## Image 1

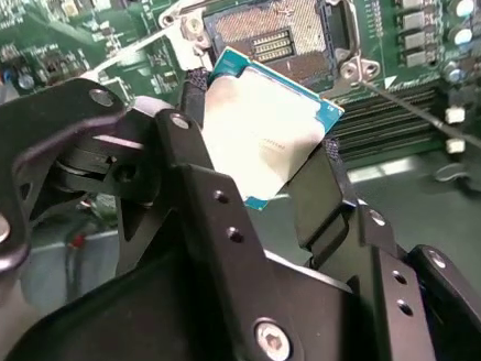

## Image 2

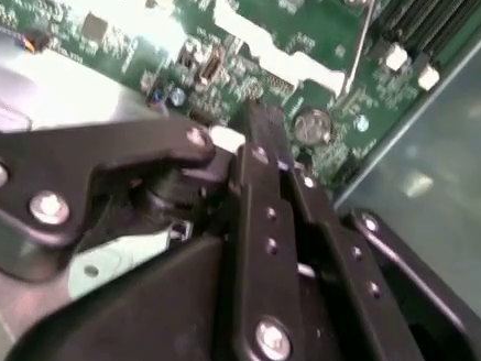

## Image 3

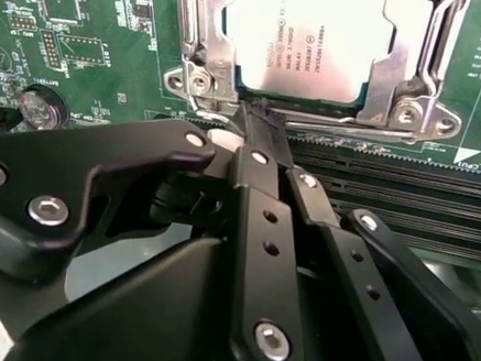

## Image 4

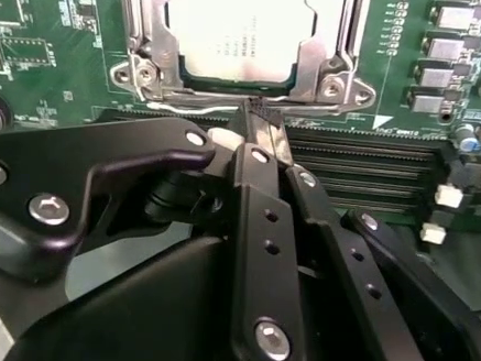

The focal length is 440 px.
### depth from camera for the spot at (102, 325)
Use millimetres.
62

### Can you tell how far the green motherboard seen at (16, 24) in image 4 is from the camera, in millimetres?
162

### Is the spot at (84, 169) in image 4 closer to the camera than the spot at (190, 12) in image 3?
yes

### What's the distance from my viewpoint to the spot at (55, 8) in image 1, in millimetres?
208

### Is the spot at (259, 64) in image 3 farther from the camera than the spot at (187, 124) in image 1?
yes

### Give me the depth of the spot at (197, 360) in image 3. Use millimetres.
65

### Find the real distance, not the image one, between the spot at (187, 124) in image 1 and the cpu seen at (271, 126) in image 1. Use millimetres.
41

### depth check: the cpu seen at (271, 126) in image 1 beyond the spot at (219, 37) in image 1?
no

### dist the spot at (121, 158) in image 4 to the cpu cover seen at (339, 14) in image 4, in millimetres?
91

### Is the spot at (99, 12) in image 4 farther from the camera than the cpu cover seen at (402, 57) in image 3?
yes

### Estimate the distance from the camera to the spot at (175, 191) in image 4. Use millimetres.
109

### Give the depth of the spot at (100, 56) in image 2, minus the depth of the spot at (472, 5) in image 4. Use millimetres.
74

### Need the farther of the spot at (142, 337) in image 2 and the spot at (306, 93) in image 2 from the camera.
spot at (306, 93) in image 2

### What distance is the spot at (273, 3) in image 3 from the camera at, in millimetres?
124

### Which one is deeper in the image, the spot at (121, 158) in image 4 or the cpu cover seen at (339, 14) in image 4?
cpu cover seen at (339, 14) in image 4

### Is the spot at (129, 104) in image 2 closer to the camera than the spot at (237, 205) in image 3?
no

